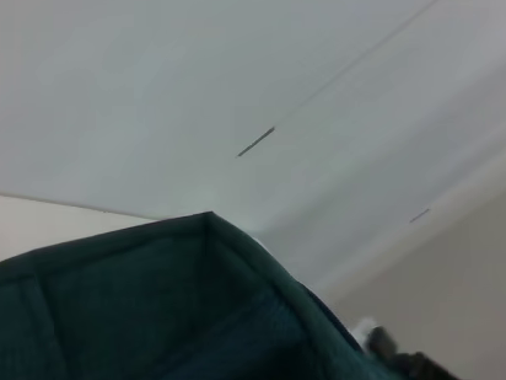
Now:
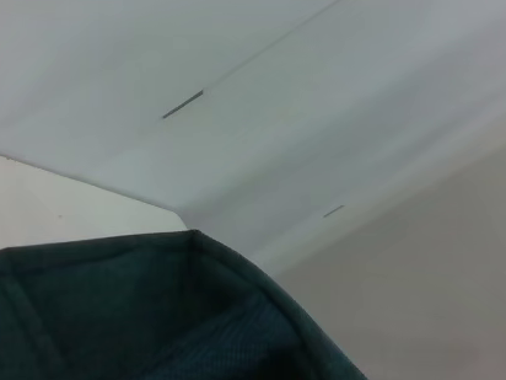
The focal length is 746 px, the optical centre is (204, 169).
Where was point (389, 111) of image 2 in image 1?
[465, 117]
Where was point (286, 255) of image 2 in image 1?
[375, 260]
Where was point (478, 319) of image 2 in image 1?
out of view
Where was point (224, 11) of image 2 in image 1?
[286, 57]
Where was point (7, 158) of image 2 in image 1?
[98, 208]
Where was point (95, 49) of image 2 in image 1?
[168, 108]
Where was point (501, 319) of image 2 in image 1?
out of view
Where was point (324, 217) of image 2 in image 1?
[410, 221]
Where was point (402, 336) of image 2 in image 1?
[502, 334]
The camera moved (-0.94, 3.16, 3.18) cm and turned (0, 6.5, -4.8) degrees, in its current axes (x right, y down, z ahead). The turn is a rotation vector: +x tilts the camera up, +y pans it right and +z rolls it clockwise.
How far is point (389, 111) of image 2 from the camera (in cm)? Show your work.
Match in image 1: (465, 117)
Lens distortion: small
Corrected for the turn = (465, 117) rotated by (0, -6.5, 4.8) degrees = (377, 137)
Parallax in y = 137 - 111 = 26 px
Pixels from centre = 137 - 169 = -32 px
Depth = (focal length * move down - pixels from centre * move ahead) / parallax = (746 * 3.16 - (-32) * 3.18) / 26 = (2357.36 - (-101.76)) / 26 = 2459.12 / 26 = 94.6 cm
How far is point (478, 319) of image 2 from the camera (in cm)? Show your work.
Match in image 1: out of view, so can't triangulate
Depth ≈ 141.5 cm
